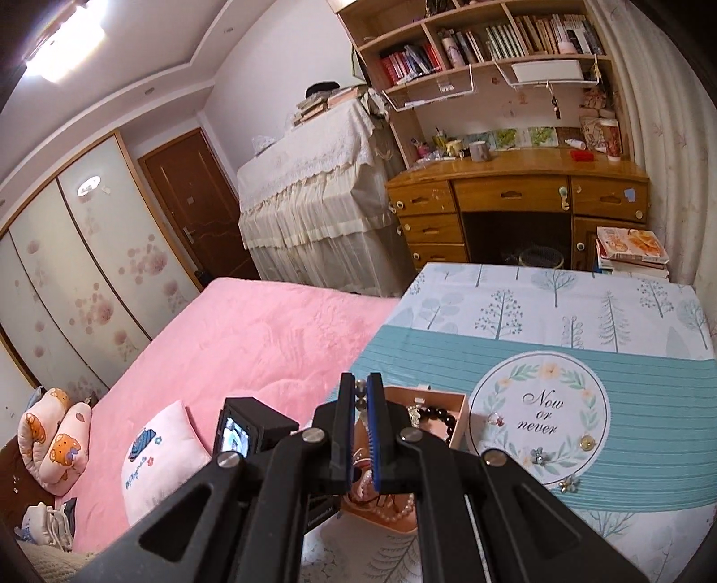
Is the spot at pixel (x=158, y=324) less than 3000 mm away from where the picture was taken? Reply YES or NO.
YES
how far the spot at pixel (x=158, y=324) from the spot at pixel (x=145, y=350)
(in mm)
761 mm
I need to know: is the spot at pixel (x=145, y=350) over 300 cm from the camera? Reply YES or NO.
NO
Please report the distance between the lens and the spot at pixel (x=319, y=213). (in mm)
1486 mm
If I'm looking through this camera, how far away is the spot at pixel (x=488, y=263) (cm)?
129.9 cm
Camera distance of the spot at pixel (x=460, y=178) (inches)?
38.6 in
